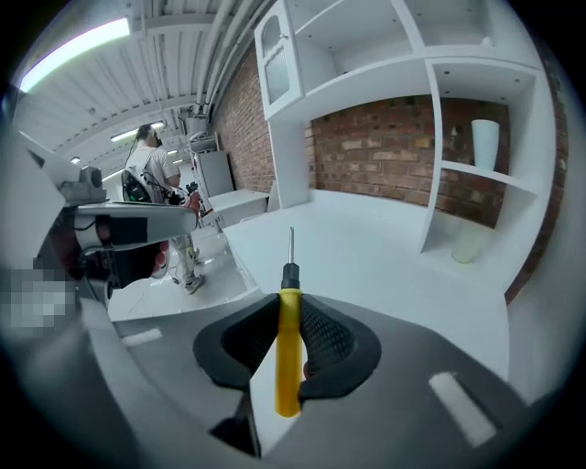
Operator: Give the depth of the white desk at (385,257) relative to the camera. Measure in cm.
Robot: 33.2 cm
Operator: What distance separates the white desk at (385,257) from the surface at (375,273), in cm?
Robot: 7.2 cm
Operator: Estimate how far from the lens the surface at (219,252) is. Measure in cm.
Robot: 213.7 cm
